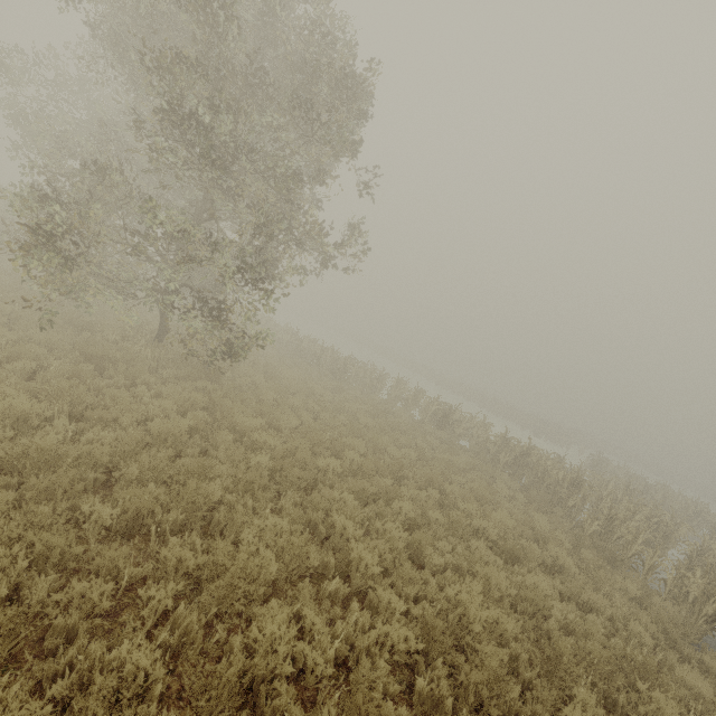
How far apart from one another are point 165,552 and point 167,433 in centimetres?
349

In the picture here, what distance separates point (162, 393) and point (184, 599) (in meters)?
6.15

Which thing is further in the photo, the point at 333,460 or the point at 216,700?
the point at 333,460

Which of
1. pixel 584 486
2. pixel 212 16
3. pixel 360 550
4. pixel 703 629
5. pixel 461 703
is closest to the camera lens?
pixel 461 703

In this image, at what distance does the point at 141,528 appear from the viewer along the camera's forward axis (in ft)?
16.6

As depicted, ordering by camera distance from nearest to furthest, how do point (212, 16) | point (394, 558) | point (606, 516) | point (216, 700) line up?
point (216, 700) < point (394, 558) < point (212, 16) < point (606, 516)

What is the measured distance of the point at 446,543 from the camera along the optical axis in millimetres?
7305

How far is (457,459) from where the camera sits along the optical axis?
44.4ft

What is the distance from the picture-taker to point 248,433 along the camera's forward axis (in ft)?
26.2

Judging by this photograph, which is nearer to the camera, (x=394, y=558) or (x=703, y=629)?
(x=394, y=558)

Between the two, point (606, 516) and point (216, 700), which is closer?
point (216, 700)

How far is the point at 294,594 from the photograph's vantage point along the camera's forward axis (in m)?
4.93

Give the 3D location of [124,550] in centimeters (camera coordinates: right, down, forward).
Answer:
(-270, 224, 415)

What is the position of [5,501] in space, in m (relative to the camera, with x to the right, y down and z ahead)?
(-4.09, 1.67, 4.15)

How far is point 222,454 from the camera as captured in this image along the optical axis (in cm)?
690

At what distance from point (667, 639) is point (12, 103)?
26.7m

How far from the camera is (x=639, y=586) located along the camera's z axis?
8430 mm

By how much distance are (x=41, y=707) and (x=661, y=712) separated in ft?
24.2

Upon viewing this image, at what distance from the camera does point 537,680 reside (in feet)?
15.9

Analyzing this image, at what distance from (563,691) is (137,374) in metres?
10.4

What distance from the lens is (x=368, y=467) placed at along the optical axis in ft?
30.3

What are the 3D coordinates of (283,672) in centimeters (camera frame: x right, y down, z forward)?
(-75, 316, 359)
